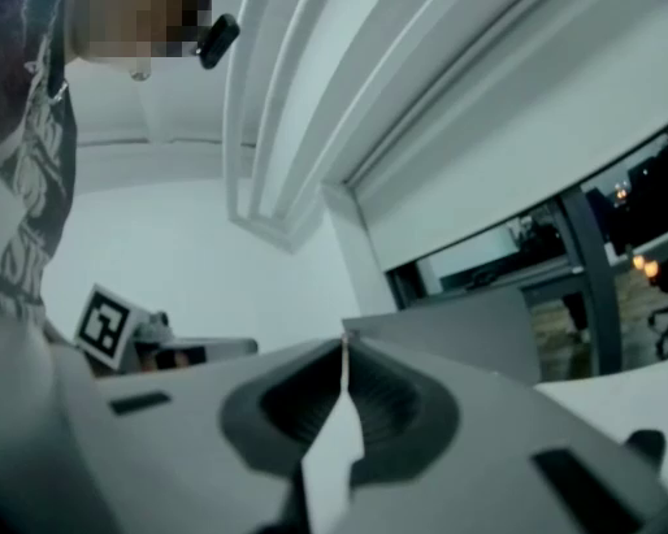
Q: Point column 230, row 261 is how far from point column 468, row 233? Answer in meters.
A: 1.640 metres
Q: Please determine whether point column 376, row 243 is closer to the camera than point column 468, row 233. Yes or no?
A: no
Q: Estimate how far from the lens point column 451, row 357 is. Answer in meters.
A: 0.487 metres
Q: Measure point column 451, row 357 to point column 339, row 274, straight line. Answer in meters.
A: 0.720 metres
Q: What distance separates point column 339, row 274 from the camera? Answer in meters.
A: 1.105 metres
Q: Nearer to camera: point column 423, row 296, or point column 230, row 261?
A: point column 423, row 296
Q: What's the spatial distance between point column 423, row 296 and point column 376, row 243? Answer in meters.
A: 0.417 metres
